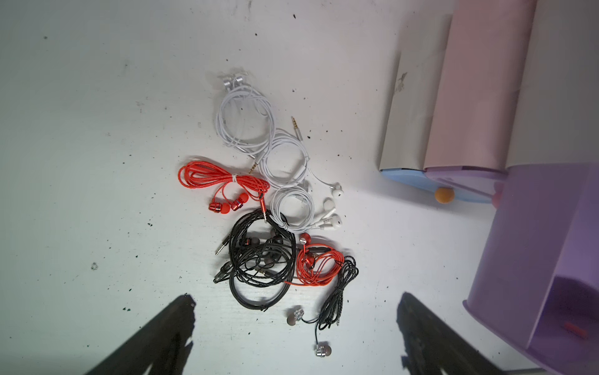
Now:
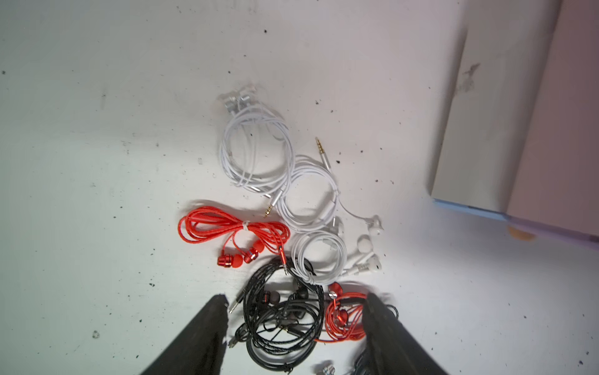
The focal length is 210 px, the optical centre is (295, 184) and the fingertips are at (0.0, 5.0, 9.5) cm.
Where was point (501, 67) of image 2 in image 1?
[418, 73]
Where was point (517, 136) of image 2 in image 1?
[427, 115]
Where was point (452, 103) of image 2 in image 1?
[392, 100]
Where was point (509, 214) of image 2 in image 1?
[425, 168]
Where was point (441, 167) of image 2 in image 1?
[385, 146]
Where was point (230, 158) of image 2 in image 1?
[224, 125]
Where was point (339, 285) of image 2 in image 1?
[308, 235]
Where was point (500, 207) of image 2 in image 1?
[420, 165]
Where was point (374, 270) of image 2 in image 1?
[336, 225]
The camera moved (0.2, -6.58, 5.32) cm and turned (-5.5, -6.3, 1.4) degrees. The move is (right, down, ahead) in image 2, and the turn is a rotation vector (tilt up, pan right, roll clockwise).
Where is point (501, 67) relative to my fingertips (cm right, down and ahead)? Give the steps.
Same point in image 1: (418, 73)
Lens distortion: small
Without the rotation = (418, 73) rotated by (5.5, 6.3, -1.4) degrees = (457, 32)
Disparity in x = 457 − 501 = -44 px
Pixels from centre = 457 − 295 = 162 px
Depth = (focal length × move right − pixels from centre × move ahead) ÷ disparity = (210 × 0.2 − 162 × 5.32) ÷ (-44) = (42 − 861.84) ÷ (-44) = -819.84 ÷ (-44) = 18.6 cm
Right of the camera ≈ 18.3 cm
Down from the camera ≈ -9.7 cm
Offset = (right, down, depth) − fingertips = (18.3, -9.7, 18.6) − (0.0, 5.0, 9.5) = (18.3, -14.7, 9.1) cm
Between the fingers? no
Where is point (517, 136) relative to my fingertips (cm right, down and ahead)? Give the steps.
Same point in image 1: (427, 115)
Lens distortion: small, but non-square pixels can throw off triangulation
Estimated depth ≈ 16.6 cm
Right of the camera ≈ 17.6 cm
Down from the camera ≈ -3.6 cm
Offset = (right, down, depth) − fingertips = (17.6, -3.6, 16.6) − (0.0, 5.0, 9.5) = (17.6, -8.6, 7.1) cm
Between the fingers? no
